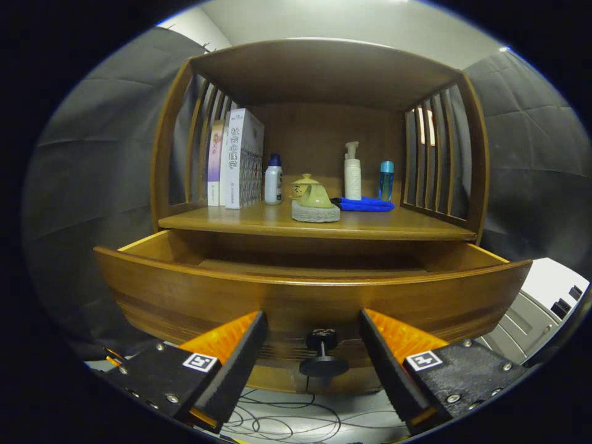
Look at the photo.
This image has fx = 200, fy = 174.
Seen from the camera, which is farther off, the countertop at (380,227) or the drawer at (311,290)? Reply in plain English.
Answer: The countertop, it's more distant.
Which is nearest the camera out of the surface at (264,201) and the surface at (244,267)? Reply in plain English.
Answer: Looks like the surface at (244,267).
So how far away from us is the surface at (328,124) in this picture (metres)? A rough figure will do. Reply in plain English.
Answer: The depth is 0.54 metres.
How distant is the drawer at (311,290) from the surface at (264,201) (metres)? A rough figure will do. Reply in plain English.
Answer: The distance is about 0.42 metres.
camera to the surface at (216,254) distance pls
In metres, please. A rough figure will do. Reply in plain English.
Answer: Estimated at 0.43 metres.
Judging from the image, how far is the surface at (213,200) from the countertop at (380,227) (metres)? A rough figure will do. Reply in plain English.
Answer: It's about 0.37 metres.
